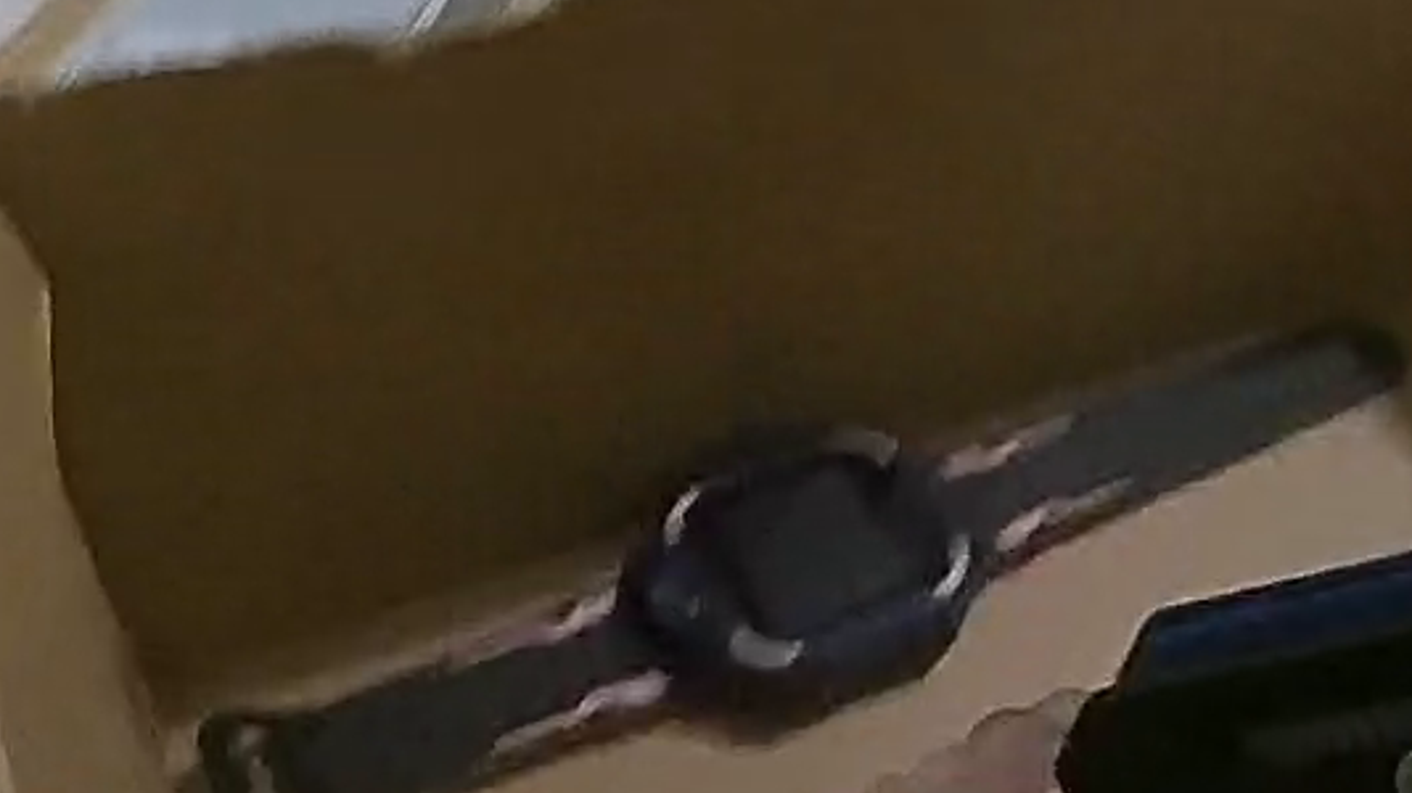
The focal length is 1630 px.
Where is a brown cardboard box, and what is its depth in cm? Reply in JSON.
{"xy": [315, 358], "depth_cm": 20.7}
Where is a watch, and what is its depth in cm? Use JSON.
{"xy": [815, 572], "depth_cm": 24.9}
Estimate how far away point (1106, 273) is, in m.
0.27
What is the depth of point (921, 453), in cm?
26.6
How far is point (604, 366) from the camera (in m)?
0.23
